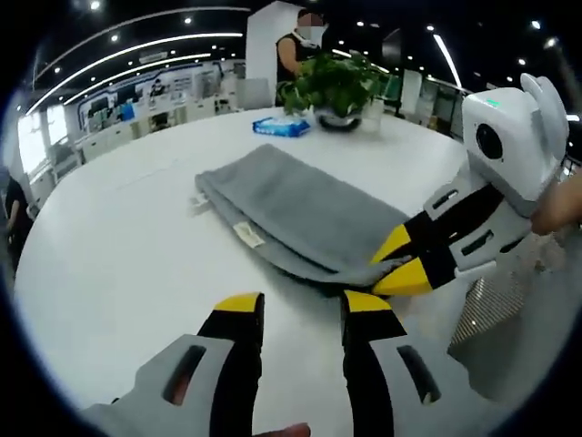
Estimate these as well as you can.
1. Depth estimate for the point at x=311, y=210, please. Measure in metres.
0.251 metres.
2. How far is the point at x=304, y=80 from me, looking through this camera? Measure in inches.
21.6 inches.
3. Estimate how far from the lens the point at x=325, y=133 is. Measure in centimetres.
61.6 centimetres.
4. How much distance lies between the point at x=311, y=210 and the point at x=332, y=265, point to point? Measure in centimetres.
9.0 centimetres.
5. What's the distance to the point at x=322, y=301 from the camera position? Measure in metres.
0.163 metres.
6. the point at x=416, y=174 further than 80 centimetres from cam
Nope.
